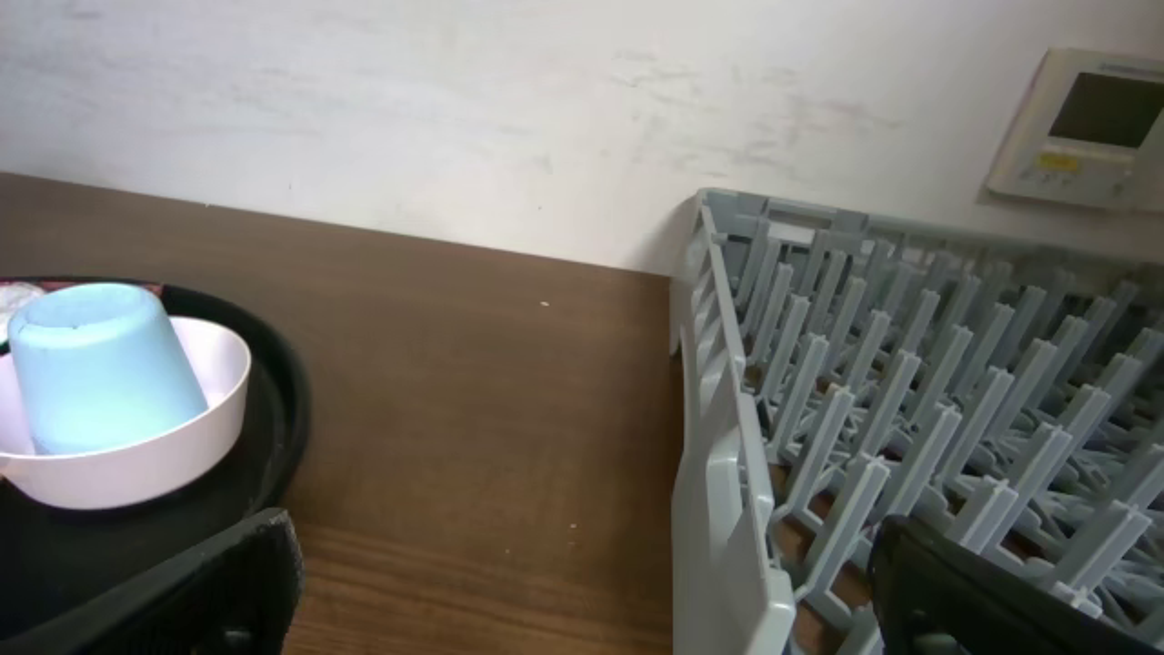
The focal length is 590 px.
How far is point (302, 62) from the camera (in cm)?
55.4
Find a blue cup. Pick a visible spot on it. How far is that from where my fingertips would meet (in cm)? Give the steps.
Where the fingertips would meet: pixel (575, 542), depth ≈ 9.5 cm
Blue cup: pixel (111, 392), depth ≈ 25.9 cm
Forward = object depth − fingertip depth = 25.9 − 9.5 = 16.4 cm
Right of the fingertips ≈ -20.6 cm
Down from the fingertips ≈ -0.5 cm
Straight-line distance = √(forward² + right² + down²) = √(16.4² + (-20.6)² + (-0.5)²) = 26.3 cm
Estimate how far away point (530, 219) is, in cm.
60.6
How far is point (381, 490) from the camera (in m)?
0.322
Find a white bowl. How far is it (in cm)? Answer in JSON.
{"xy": [119, 475], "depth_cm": 26.2}
